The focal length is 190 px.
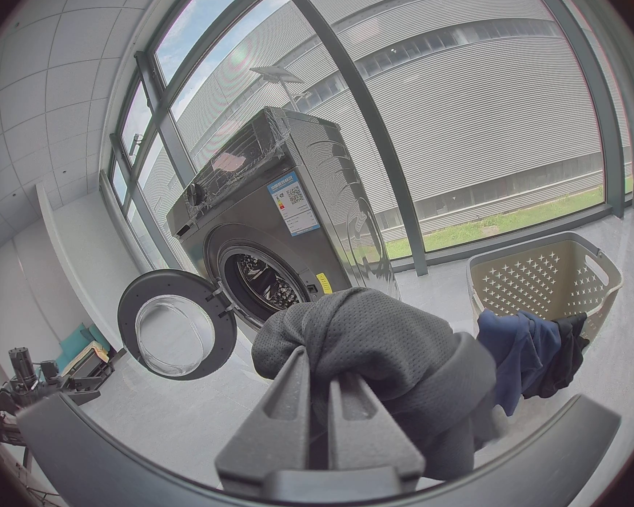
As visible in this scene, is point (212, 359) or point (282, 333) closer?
point (282, 333)

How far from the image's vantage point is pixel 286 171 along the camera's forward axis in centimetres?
31.3

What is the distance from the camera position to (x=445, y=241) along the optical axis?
1000 millimetres

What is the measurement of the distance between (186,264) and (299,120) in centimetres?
269.6

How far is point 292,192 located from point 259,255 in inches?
7.83

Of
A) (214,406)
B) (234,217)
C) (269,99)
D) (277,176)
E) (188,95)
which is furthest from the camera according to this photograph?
(188,95)

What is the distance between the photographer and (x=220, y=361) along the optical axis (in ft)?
2.09

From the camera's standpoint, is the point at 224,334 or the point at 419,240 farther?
the point at 419,240

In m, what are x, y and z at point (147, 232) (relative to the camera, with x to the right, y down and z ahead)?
(-2.707, -0.314, 2.360)

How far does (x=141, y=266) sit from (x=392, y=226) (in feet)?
14.04

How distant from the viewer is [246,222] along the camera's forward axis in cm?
41.4

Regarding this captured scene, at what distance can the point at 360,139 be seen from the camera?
34.41 inches

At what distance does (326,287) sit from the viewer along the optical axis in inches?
16.12

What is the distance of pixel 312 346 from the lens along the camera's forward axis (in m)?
0.08

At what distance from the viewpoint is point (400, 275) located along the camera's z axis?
1.10m

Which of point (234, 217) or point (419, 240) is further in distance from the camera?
point (419, 240)

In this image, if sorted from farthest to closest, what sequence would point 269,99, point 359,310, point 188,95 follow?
point 188,95
point 269,99
point 359,310

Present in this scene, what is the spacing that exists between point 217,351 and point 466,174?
4.629 feet

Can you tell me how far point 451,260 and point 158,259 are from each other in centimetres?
379.4

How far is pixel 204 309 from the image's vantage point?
1.972 feet

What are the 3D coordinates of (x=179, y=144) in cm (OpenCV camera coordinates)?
(-124.7, -97.7, 131.5)

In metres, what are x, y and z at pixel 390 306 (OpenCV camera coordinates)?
(0.035, 0.025, 0.085)

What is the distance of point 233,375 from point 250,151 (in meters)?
1.11
